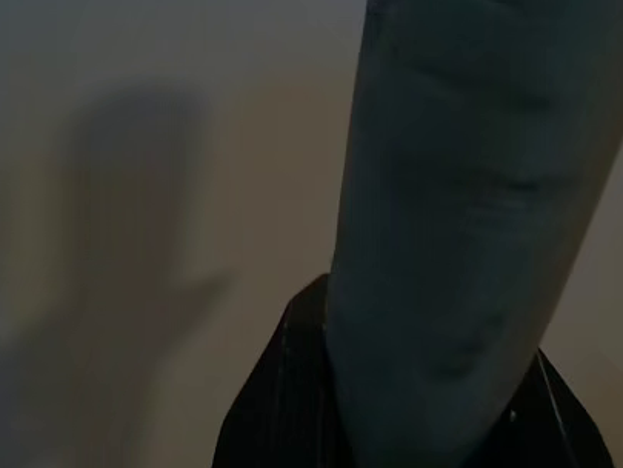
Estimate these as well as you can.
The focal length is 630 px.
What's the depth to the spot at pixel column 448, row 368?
approx. 2.5 inches
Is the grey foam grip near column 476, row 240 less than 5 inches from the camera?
yes
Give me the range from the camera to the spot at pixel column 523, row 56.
approx. 2.0 inches
